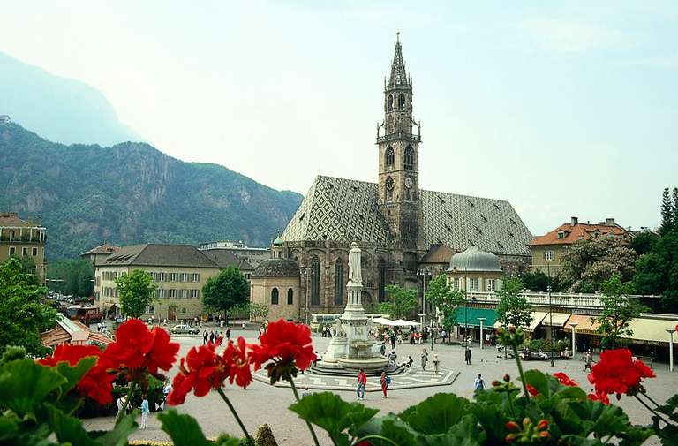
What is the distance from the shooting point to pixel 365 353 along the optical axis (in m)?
39.9

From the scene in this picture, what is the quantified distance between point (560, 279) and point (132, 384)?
68.3 metres

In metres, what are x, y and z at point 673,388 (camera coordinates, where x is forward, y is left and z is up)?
(31.98, -16.52, -8.16)

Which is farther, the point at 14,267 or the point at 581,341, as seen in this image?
the point at 581,341

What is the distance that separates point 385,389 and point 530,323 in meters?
27.4

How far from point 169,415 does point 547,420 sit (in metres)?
2.54

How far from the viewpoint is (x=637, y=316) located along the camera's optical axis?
4316 cm

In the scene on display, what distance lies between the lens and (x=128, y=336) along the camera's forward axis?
4500 millimetres

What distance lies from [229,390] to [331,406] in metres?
28.7

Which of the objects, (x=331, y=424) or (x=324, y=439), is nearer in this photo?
(x=331, y=424)

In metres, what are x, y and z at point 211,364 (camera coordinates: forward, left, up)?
(4.61, 0.91, -1.01)

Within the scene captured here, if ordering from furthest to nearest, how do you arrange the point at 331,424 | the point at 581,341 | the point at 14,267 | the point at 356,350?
the point at 581,341, the point at 356,350, the point at 14,267, the point at 331,424

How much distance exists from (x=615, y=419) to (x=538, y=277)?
2955 inches

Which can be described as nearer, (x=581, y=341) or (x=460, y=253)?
(x=581, y=341)

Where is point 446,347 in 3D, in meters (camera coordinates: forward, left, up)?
(57.91, -9.60, -11.14)

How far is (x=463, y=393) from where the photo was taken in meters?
31.4

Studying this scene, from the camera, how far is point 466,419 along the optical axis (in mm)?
4211

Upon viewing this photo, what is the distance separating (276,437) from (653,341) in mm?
32539

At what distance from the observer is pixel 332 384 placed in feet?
111

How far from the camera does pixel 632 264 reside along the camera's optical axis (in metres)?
64.1

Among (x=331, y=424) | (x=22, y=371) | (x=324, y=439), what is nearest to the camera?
(x=22, y=371)

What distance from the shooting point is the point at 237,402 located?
28344mm

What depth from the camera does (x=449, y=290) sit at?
60.9m
